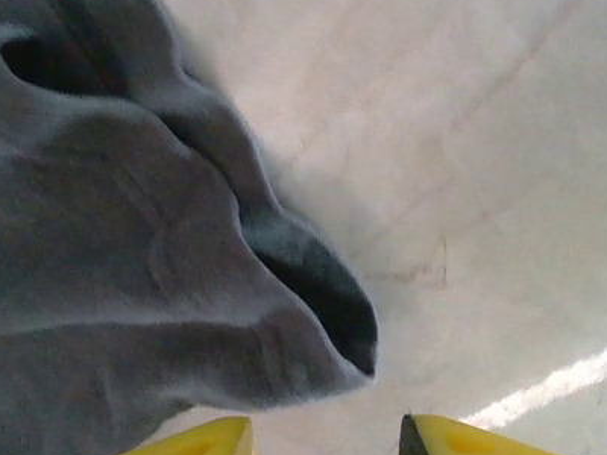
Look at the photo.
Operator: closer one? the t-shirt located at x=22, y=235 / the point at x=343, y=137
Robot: the point at x=343, y=137
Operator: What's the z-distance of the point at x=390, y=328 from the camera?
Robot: Looks like 12.4 centimeters.
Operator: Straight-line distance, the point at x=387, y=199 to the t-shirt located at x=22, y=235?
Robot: ~9.3 centimeters
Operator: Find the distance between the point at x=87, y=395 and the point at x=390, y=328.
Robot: It comes to 8.9 centimeters.
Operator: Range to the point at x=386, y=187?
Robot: That's 11.3 centimeters.
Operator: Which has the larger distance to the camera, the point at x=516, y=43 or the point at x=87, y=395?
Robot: Farther: the point at x=87, y=395
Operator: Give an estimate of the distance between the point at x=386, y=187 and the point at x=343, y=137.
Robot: ~1.2 centimeters
